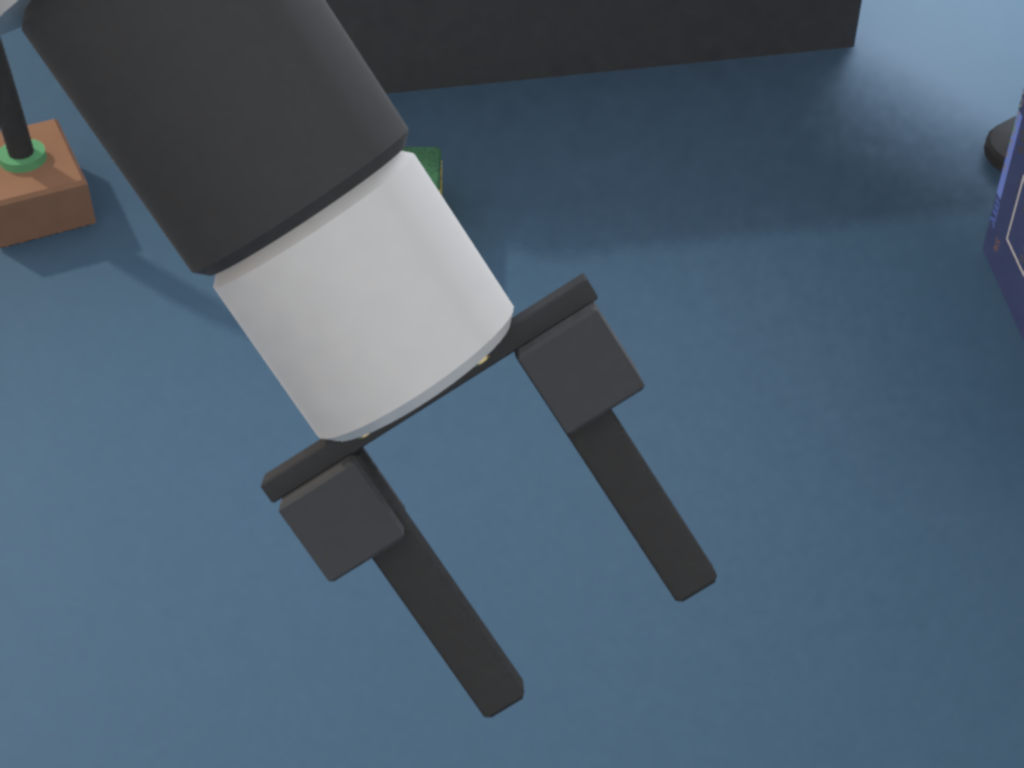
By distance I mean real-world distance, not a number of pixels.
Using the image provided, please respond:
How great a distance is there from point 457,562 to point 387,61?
365 millimetres

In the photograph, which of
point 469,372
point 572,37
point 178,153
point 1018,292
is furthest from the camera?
point 572,37

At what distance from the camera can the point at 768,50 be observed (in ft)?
3.182

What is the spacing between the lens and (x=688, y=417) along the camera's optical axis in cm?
74.2

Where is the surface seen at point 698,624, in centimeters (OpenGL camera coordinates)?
(7.6, -9.8, -65.3)

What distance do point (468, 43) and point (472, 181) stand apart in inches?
3.96

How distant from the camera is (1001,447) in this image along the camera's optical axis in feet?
2.389

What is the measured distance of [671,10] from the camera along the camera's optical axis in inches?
36.94

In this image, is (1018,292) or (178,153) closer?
(178,153)

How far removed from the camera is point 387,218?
0.375 meters

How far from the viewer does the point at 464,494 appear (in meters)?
0.706

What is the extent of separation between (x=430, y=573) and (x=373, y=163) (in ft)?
0.361

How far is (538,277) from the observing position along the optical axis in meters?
0.816

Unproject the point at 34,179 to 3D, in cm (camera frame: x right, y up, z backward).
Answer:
(-24.7, 10.6, -82.8)

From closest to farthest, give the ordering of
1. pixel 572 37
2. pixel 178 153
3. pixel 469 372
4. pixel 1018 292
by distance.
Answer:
pixel 178 153
pixel 469 372
pixel 1018 292
pixel 572 37

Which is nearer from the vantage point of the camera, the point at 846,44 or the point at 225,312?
the point at 225,312

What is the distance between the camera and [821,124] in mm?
918

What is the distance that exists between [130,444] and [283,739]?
0.592ft

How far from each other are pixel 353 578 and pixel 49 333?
223 millimetres

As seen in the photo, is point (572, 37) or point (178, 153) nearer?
point (178, 153)

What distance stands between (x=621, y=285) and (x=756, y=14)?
23.7 centimetres

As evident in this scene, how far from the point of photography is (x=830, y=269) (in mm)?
822

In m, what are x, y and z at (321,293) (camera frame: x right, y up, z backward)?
(-0.044, 0.021, -0.373)
